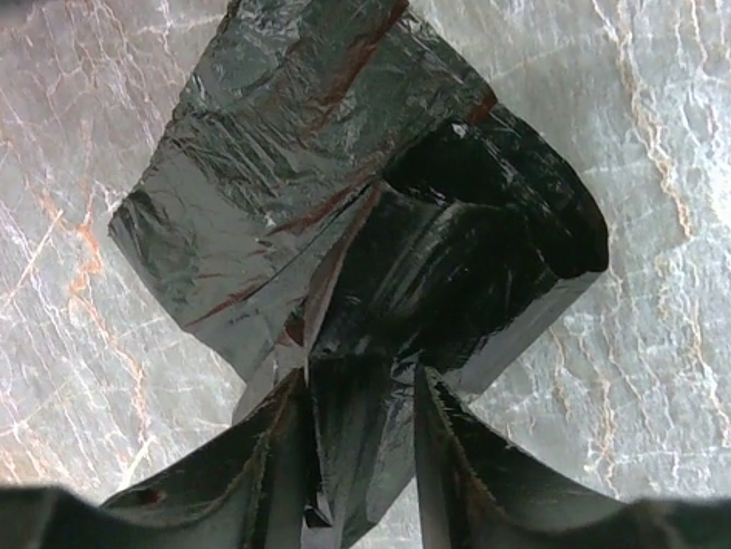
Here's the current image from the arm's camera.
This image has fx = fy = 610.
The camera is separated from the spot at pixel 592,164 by 12.7 centimetres.
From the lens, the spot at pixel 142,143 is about 17.8 centimetres away.
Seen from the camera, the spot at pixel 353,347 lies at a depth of 13.1 centimetres.
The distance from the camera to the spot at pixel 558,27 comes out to 12.1 centimetres.
